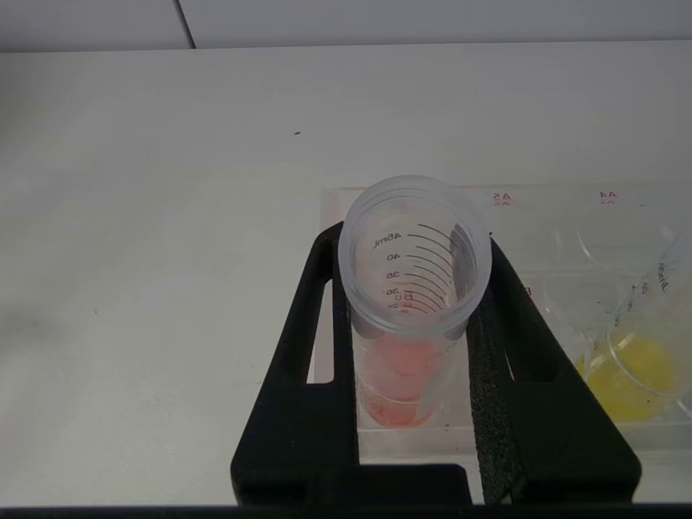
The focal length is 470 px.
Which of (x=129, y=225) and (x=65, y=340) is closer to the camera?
(x=65, y=340)

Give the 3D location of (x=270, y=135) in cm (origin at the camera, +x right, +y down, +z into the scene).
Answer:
(-4.5, -7.4, 28.1)

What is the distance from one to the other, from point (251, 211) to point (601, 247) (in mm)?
185

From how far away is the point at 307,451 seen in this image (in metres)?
0.068

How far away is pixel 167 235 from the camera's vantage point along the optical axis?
0.250m

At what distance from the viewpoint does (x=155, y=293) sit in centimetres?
23.3

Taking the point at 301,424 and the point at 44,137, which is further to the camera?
the point at 44,137

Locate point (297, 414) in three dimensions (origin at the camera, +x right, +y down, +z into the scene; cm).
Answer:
(-0.8, 2.5, 7.4)

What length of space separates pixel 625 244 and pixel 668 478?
11.0cm

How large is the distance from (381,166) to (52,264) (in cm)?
18.2

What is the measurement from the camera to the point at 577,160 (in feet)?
0.857

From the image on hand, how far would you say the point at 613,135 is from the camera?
26.9 cm

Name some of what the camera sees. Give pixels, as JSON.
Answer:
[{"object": "clear rack", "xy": [629, 432]}]

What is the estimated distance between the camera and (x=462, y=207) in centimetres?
10.4

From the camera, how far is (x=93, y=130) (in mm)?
290

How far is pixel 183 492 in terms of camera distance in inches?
7.41

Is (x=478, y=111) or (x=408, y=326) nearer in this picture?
(x=408, y=326)

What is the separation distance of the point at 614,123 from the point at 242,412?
0.265 meters
